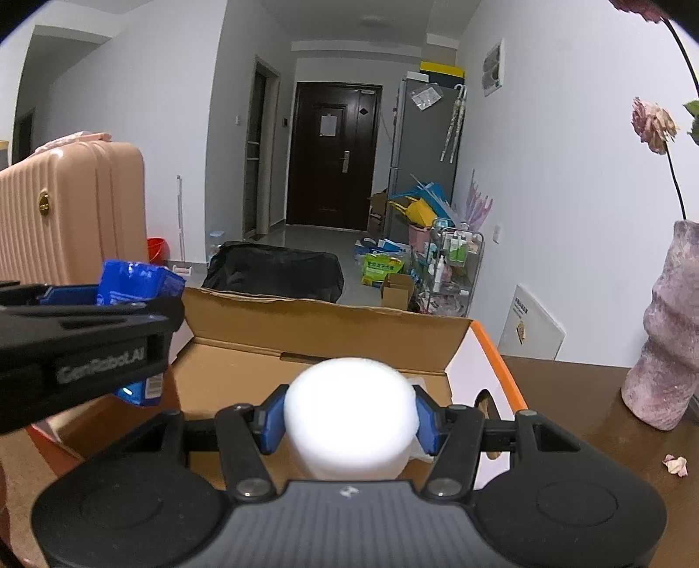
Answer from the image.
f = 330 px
Operator: Give the pixel coordinates of the black bag.
Robot: (275, 271)
Operator: Point (244, 171) vs point (465, 334), which is nearer the lens?
Robot: Point (465, 334)
Operator: Where in the image do you see the brown table, and how far from the camera (in centimetres)?
Robot: (590, 420), 26.8 cm
Operator: Note to self: check how much farther point (326, 124) is from the camera than point (611, 275).
Robot: ~323.9 cm
